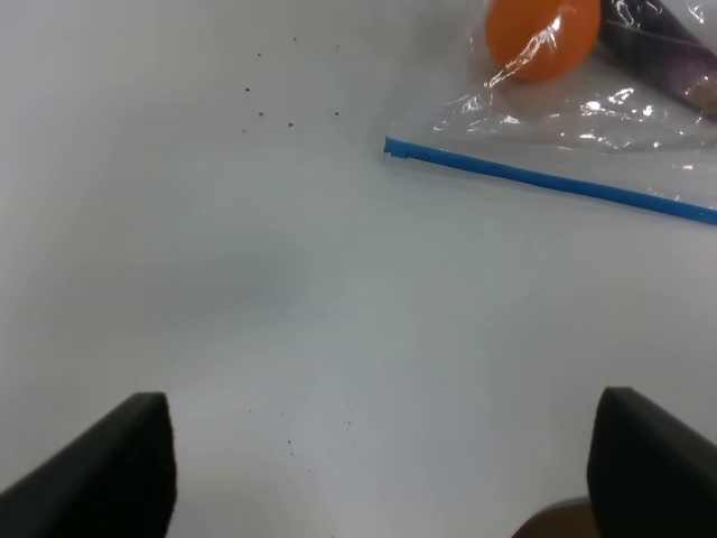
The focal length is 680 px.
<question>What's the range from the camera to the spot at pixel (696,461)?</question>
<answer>9.3 centimetres from the camera.</answer>
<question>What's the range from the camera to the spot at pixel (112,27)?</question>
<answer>28.7 centimetres from the camera.</answer>
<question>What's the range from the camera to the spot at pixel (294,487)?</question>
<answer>26.8 centimetres from the camera.</answer>
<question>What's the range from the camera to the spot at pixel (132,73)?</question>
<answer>28.8 centimetres from the camera.</answer>
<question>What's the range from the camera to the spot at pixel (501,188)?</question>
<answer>29.2 centimetres from the camera.</answer>
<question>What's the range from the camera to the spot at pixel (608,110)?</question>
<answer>29.7 centimetres from the camera.</answer>
